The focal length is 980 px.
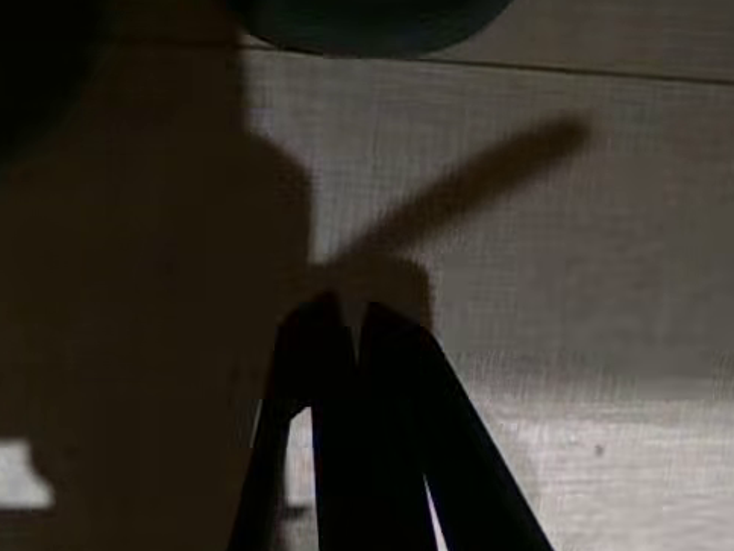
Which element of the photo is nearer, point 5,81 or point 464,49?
point 5,81

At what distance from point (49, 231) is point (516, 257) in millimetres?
107

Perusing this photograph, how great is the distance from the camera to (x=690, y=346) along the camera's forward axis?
251 millimetres

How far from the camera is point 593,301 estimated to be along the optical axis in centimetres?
24.2

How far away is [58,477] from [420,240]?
9.8 centimetres

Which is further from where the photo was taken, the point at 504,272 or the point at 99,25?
the point at 504,272

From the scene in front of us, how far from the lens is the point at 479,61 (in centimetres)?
22.9

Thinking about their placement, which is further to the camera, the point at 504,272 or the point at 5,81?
the point at 504,272

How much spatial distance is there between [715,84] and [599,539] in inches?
4.52

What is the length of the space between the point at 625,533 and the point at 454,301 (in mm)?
77

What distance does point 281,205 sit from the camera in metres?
0.22

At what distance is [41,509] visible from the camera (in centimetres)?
20.7

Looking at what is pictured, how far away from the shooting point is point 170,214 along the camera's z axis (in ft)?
0.69

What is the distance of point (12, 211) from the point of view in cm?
20.2

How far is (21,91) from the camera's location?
0.18 metres

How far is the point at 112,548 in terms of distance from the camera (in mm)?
212

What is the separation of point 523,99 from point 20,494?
0.476 ft

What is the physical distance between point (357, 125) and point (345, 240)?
0.084ft

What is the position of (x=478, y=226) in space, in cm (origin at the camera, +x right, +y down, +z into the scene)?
(2.4, -1.1, 23.2)

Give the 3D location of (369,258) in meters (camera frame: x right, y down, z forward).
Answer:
(-0.001, -0.004, 0.225)

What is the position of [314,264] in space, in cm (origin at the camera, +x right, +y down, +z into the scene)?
(-1.3, -0.2, 22.1)
